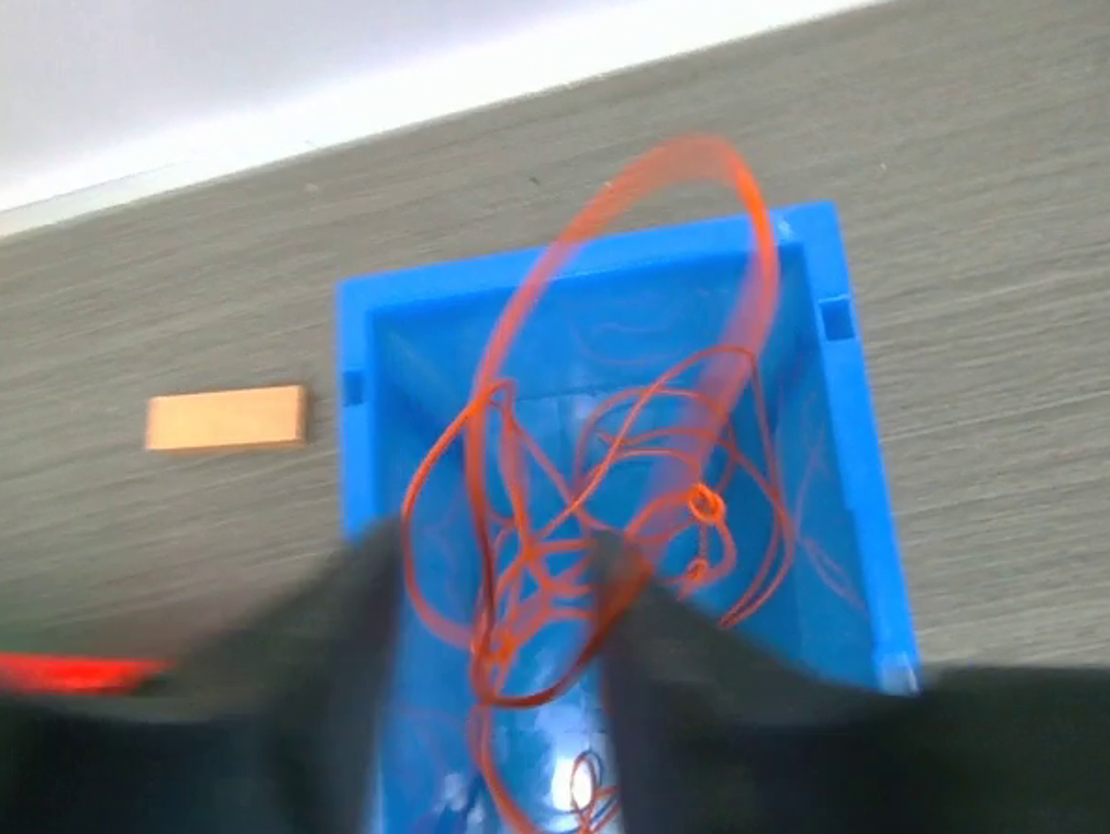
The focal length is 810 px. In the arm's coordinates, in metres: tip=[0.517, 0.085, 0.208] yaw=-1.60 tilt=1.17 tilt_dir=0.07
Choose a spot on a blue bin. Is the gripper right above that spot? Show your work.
Blue bin: at (634, 307)
Where the gripper would land: (603, 619)
Offset right in the picture ≈ 0.022 m
Offset up in the picture ≈ 0.090 m
Picture right, in the arm's axes = (cos(yaw), sin(yaw)) = (cos(-1.60), sin(-1.60)) = (-0.029, -1.000)
Picture up, in the arm's axes = (-sin(yaw), cos(yaw)) = (1.000, -0.029)
Move = offset right × picture right + offset up × picture up = 0.022 × (-0.029, -1.000) + 0.090 × (1.000, -0.029) = (0.089, -0.025) m
Target = tip + move = (0.517, 0.085) + (0.089, -0.025) = (0.606, 0.060) m
Length of the move = √(0.089² + (-0.025)²) = 0.092 m
Lined up (within 0.02 m)? 0.092 ≥ 0.02, so no
